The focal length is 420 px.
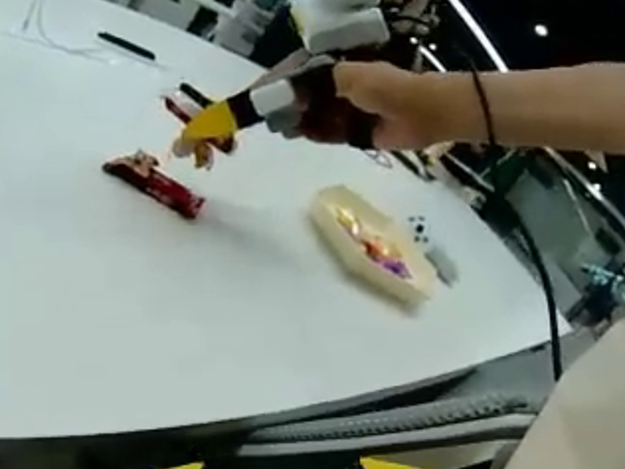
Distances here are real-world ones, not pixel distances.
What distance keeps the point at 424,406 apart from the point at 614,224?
5.715 m

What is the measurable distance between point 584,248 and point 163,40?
205.21 inches

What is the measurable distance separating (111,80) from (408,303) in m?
0.508

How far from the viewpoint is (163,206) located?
0.356 metres

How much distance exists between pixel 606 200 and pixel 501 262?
458.4 centimetres

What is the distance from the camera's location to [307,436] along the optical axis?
0.737 feet

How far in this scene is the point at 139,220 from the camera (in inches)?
12.58

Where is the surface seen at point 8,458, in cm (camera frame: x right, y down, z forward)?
(-13.8, 10.0, 13.4)

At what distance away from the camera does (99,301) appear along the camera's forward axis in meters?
0.232

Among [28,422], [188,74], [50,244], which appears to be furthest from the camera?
[188,74]

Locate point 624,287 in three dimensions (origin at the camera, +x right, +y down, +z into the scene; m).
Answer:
(3.798, 0.537, 4.024)

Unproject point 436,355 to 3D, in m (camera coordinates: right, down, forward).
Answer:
(0.150, 0.141, 0.472)

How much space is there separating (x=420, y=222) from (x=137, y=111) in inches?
19.61

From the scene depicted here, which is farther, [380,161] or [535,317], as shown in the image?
[380,161]

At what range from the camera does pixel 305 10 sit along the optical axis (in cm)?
31.0

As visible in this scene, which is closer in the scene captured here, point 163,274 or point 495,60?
point 163,274

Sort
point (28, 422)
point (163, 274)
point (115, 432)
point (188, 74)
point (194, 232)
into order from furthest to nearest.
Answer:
point (188, 74) > point (194, 232) > point (163, 274) > point (115, 432) > point (28, 422)

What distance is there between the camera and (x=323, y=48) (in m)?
0.310

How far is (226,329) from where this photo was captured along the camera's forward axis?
28.8cm

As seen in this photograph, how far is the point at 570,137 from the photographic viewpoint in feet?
0.950

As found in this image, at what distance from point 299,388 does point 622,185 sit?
5.919 m

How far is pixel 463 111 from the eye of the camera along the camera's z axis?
30.3 cm
